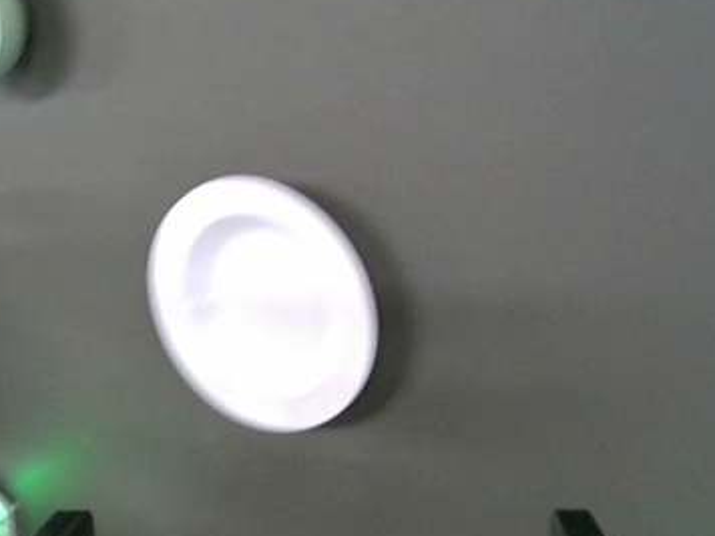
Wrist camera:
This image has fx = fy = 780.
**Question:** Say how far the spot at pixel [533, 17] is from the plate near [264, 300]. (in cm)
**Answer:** The vector from the spot at pixel [533, 17] to the plate near [264, 300] has a length of 31.8 cm.

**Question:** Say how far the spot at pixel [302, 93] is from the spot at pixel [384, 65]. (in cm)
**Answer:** The vector from the spot at pixel [302, 93] to the spot at pixel [384, 65] has a length of 7.5 cm.

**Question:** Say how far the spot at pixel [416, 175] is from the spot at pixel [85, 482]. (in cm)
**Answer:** The vector from the spot at pixel [416, 175] to the spot at pixel [85, 482] has a length of 56.5 cm.

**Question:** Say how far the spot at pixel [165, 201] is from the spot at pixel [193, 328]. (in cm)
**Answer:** The vector from the spot at pixel [165, 201] to the spot at pixel [193, 328] has a length of 11.7 cm.

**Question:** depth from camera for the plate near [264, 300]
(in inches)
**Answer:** The plate near [264, 300] has a depth from the camera of 26.3 in.

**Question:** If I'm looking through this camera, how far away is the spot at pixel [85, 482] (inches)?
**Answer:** The range from the camera to the spot at pixel [85, 482] is 34.9 in.

